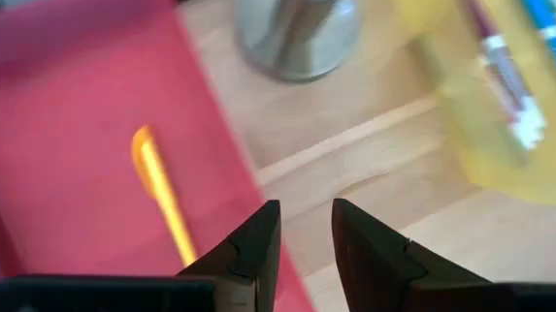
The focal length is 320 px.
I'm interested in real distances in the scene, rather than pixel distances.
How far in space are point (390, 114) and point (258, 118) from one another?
11.5 centimetres

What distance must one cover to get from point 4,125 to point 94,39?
8.9 cm

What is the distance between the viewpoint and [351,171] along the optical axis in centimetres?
26.5

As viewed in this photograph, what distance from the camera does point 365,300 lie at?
72 mm

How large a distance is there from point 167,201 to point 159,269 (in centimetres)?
5.3

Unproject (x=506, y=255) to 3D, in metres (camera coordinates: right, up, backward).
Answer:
(0.207, -0.090, -0.288)

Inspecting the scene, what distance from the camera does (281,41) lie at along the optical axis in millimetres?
236

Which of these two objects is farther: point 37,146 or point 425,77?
point 425,77

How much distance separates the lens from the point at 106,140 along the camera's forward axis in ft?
0.746

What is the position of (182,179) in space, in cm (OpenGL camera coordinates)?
(-7.2, -1.8, -23.6)

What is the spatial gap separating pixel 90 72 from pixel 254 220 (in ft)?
0.686

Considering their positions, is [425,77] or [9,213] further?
[425,77]

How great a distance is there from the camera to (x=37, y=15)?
186mm

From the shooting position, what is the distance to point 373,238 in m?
0.073

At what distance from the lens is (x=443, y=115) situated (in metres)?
0.278

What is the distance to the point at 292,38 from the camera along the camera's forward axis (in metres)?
0.233

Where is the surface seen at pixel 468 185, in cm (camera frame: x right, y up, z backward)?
(16.9, -2.6, -28.3)

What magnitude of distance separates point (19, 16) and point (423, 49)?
0.298 meters

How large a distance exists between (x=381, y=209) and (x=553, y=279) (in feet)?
0.595

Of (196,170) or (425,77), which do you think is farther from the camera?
(425,77)

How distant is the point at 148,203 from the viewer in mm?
231
